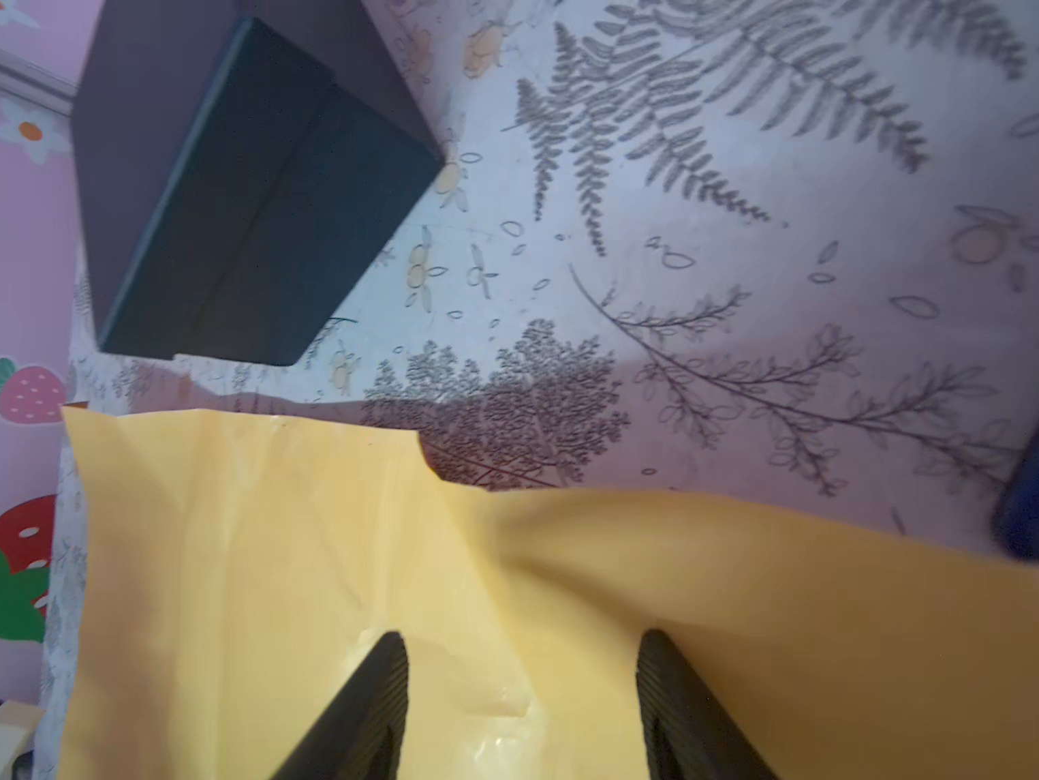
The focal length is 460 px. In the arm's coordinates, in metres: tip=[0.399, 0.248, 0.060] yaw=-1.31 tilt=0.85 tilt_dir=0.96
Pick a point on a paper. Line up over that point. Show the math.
Paper: at (270, 521)
Going straight down, the gripper lands at: (594, 617)
Error right in the picture ≈ -0.183 m
Error up in the picture ≈ 0.014 m
Picture right, in the arm's axes = (cos(yaw), sin(yaw)) = (cos(-1.31), sin(-1.31)) = (0.258, -0.966)
Picture up, in the arm's axes = (-sin(yaw), cos(yaw)) = (0.966, 0.258)
Move = error right · picture right + error up · picture up = -0.183 · (0.258, -0.966) + 0.014 · (0.966, 0.258) = (-0.034, 0.180) m
Target = tip + move = (0.399, 0.248) + (-0.034, 0.180) = (0.365, 0.428) m
Length of the move = √((-0.034)² + 0.180²) = 0.183 m
Lined up before moving (within 0.02 m)? 0.183 ≥ 0.02, so no
